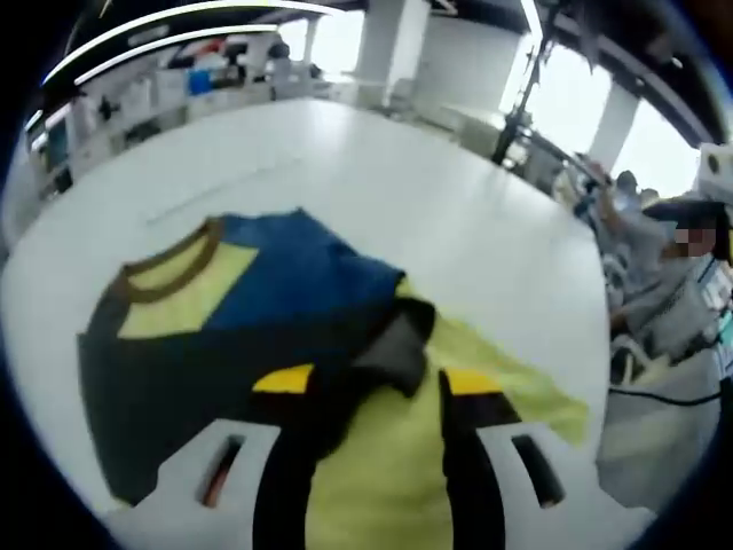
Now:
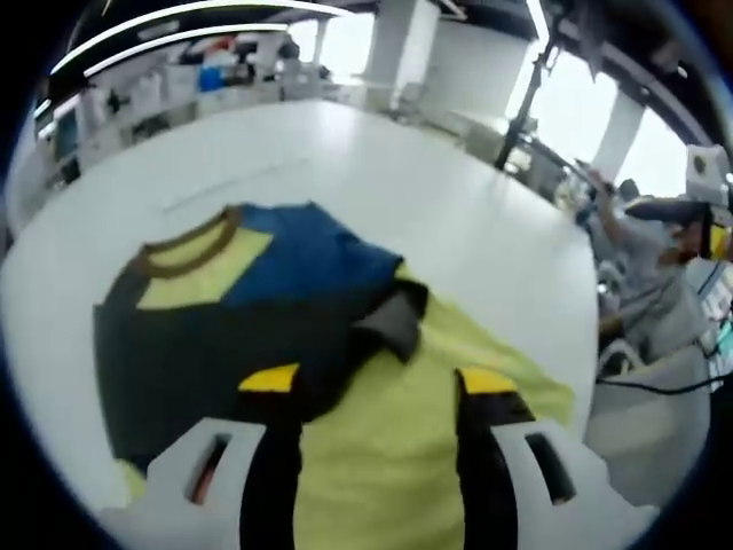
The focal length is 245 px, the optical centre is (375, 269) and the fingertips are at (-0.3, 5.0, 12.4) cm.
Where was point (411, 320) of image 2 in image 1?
[416, 345]
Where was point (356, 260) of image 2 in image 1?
[352, 274]
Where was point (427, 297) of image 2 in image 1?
[434, 317]
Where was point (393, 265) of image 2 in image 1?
[394, 280]
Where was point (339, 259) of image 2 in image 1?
[333, 272]
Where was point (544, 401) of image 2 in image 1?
[558, 418]
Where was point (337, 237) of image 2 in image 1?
[329, 248]
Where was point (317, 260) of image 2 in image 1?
[307, 277]
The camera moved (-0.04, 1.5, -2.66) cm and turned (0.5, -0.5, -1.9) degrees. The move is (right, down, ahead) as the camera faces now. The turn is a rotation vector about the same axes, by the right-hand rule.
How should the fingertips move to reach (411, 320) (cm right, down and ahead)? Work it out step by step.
Match in image 1: (416, 345)
Lens distortion: small
With the camera's turn undone = (416, 345) rotated by (-0.5, 0.5, 1.9) degrees = (416, 349)
Shift in y = 349 − 320 = 29 px
Pixels from centre = 349 − 269 = 80 px
Depth = (focal length × move down − pixels from centre × move ahead) ÷ shift = (245 × 1.5 − 80 × (-2.66)) ÷ 29 = (367.5 − (-212.8)) ÷ 29 = 580.3 ÷ 29 = 20.0 cm
Right of the camera = (x − centre x) × depth ÷ focal length = (411 − 375) × 20.0 ÷ 245 = 2.9 cm
Down from the camera = (y − centre y) × depth ÷ focal length = (320 − 269) × 20.0 ÷ 245 = 4.2 cm
From the fingertips = (right, down, depth) − fingertips = (2.9, 4.2, 20.0) − (-0.3, 5.0, 12.4) = (3.2, -0.8, 7.6) cm
Between the fingers? no
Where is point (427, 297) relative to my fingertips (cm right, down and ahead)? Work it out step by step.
Match in image 1: (434, 317)
Lens distortion: small
With the camera's turn undone = (434, 317) rotated by (-0.5, 0.5, 1.9) degrees = (435, 321)
Shift in y = 321 − 297 = 24 px
Pixels from centre = 321 − 269 = 52 px
Depth = (focal length × move down − pixels from centre × move ahead) ÷ shift = (245 × 1.5 − 52 × (-2.66)) ÷ 24 = (367.5 − (-138.32)) ÷ 24 = 505.82 ÷ 24 = 21.1 cm
Right of the camera = (x − centre x) × depth ÷ focal length = (427 − 375) × 21.1 ÷ 245 = 4.5 cm
Down from the camera = (y − centre y) × depth ÷ focal length = (297 − 269) × 21.1 ÷ 245 = 2.4 cm
From the fingertips = (right, down, depth) − fingertips = (4.5, 2.4, 21.1) − (-0.3, 5.0, 12.4) = (4.8, -2.6, 8.7) cm
Between the fingers? no
